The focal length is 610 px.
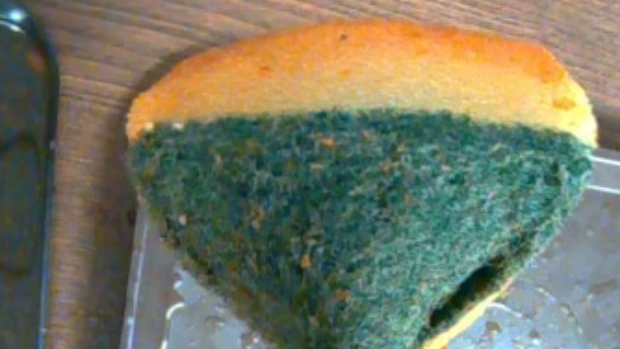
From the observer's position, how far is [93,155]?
200 mm

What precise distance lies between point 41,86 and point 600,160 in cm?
20.0

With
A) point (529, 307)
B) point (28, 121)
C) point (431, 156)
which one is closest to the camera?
point (431, 156)

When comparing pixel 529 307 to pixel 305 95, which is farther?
pixel 529 307

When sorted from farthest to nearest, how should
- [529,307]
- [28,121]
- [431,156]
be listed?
[529,307]
[28,121]
[431,156]

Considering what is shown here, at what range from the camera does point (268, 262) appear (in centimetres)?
7.7

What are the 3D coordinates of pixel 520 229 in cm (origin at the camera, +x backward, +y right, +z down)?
(-7.8, 2.8, 0.7)

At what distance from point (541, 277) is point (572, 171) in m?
0.170

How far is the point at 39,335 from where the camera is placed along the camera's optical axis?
0.202m

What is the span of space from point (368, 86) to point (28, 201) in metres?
0.155

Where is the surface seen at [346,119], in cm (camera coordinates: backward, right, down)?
(-7.4, 0.5, -0.7)

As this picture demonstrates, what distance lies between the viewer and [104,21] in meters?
0.197

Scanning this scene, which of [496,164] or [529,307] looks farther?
[529,307]

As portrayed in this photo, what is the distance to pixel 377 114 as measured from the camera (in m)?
0.074

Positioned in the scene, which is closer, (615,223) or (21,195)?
(21,195)

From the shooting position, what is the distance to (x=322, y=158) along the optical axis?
74 millimetres

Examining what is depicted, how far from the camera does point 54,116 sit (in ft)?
0.645

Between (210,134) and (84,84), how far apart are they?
13.6 cm

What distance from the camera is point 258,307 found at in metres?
0.080

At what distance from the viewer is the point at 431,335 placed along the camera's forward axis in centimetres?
8.1

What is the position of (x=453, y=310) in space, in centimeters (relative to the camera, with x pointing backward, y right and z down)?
(-8.0, 2.0, 1.9)

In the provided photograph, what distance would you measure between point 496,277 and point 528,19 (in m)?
0.166

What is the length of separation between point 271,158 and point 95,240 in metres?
0.145
